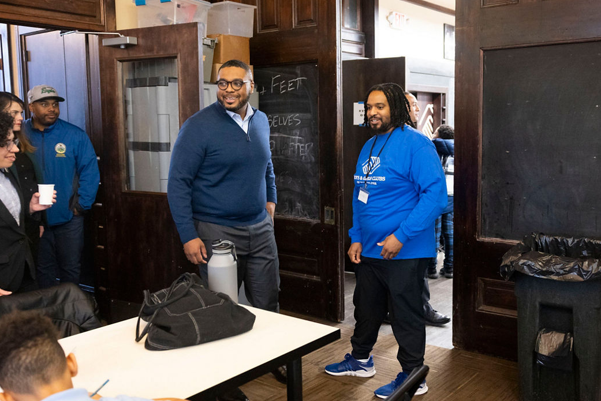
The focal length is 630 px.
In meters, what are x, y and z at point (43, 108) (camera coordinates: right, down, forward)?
(-1.63, -0.58, 4.03)

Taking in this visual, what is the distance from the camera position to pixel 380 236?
114 inches

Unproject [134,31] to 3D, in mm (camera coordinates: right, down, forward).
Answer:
(-1025, -1044, 3903)

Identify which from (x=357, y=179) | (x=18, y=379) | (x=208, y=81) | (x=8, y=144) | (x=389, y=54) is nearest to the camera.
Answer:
(x=18, y=379)

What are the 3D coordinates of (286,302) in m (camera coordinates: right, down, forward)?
(-0.10, 0.72, 4.41)

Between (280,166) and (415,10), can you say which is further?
(415,10)

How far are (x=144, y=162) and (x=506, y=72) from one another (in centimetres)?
229

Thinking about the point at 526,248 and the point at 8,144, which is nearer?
the point at 8,144

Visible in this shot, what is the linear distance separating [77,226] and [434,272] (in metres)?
2.98

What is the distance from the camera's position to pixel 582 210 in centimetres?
310

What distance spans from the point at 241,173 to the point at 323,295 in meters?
1.48

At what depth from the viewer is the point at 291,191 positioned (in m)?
4.34

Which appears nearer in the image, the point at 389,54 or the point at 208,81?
the point at 208,81

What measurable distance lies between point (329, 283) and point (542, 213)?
4.93 feet

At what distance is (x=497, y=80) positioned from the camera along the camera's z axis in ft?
10.9

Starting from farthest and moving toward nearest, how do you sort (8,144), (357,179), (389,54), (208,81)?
(389,54) > (208,81) > (357,179) > (8,144)

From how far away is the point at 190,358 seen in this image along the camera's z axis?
176 centimetres

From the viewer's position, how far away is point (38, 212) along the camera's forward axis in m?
3.13

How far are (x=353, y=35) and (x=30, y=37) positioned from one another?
9.61 ft

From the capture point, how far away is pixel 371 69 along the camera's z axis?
5.20 metres

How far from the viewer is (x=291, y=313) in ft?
14.3

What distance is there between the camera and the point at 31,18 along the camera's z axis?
3.67 m

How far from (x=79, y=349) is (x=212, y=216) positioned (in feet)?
4.10
